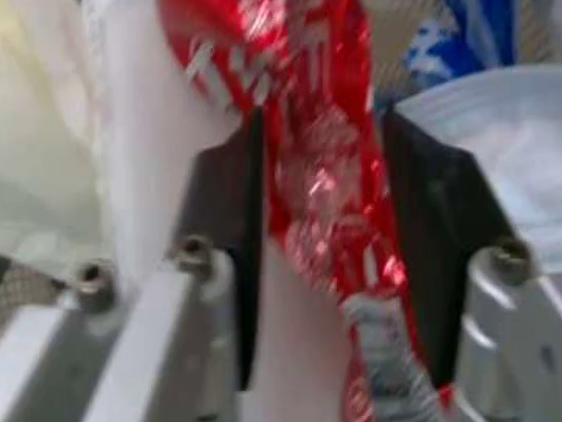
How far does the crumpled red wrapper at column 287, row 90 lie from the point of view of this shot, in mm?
125 millimetres
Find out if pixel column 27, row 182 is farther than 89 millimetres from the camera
Yes
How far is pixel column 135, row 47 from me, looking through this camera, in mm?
150 millimetres
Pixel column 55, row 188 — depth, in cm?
16.1 centimetres
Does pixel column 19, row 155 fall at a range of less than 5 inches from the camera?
No
